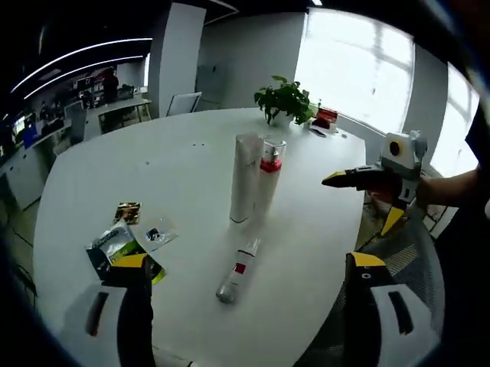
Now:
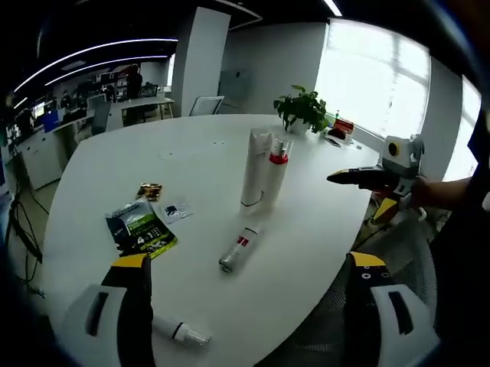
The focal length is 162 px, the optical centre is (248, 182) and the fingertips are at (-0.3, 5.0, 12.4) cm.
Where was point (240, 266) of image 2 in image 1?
[239, 296]
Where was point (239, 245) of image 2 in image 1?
[236, 274]
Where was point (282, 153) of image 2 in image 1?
[275, 158]
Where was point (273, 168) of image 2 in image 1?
[265, 177]
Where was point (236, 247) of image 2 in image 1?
[231, 274]
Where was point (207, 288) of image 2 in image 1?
[207, 324]
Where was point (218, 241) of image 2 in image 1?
[210, 268]
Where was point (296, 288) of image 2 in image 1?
[302, 310]
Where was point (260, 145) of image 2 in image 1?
[249, 153]
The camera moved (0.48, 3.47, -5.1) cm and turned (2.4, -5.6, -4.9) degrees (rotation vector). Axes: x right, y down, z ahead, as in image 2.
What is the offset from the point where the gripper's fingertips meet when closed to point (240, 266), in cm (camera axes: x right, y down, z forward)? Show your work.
Match in image 1: (239, 296)
Lens distortion: too large to triangulate
Depth: about 24.4 cm
Right of the camera: about -1.3 cm
Down from the camera: about 13.9 cm
Offset = (right, down, depth) - fingertips = (-1.3, 13.9, 24.4) - (-0.3, 5.0, 12.4) = (-1.0, 8.9, 12.0) cm
Would closing now pinch that exact spot? no
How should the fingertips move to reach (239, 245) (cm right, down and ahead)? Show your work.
Match in image 1: (236, 274)
Lens distortion: too large to triangulate
Depth: about 24.7 cm
Right of the camera: about -1.5 cm
Down from the camera: about 10.2 cm
Offset = (right, down, depth) - fingertips = (-1.5, 10.2, 24.7) - (-0.3, 5.0, 12.4) = (-1.2, 5.2, 12.3) cm
Would closing now pinch that exact spot? no
